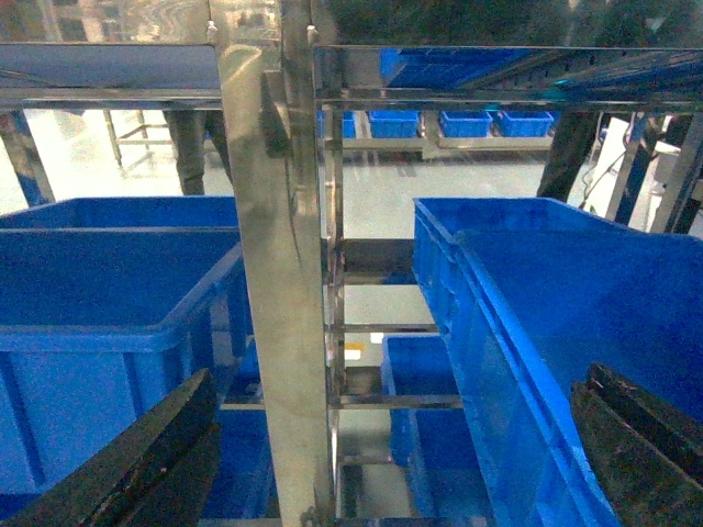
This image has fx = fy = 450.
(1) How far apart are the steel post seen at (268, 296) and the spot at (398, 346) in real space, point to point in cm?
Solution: 98
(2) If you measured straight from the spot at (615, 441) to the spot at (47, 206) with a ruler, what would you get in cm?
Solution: 111
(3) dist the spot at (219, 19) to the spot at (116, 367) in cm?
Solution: 29
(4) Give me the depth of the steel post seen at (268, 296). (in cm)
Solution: 22
